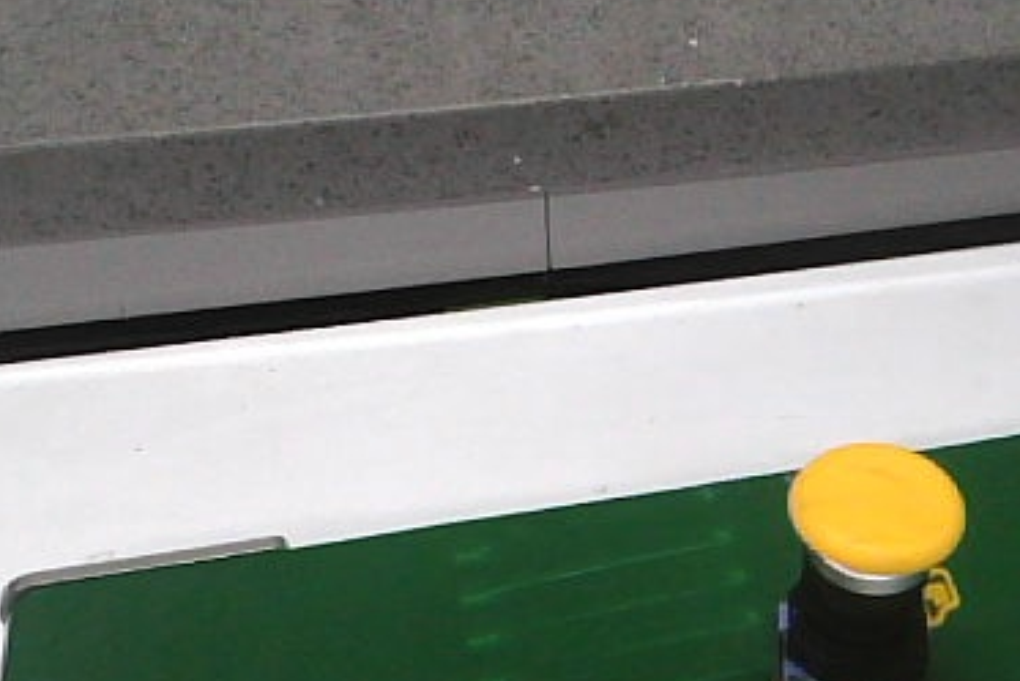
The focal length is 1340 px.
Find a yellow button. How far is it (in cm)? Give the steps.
Pixel: (876, 507)
Opposite edges: (791, 508), (963, 508)
Apparent size = 963 − 791 = 172 px
Real size ≈ 3.7 cm
Distance = focal length × real size / apparent size = 1340 × 3.7 / 172 = 28.8 cm
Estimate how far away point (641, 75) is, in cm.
51.5
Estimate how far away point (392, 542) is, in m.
0.388
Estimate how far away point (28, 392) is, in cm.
53.8
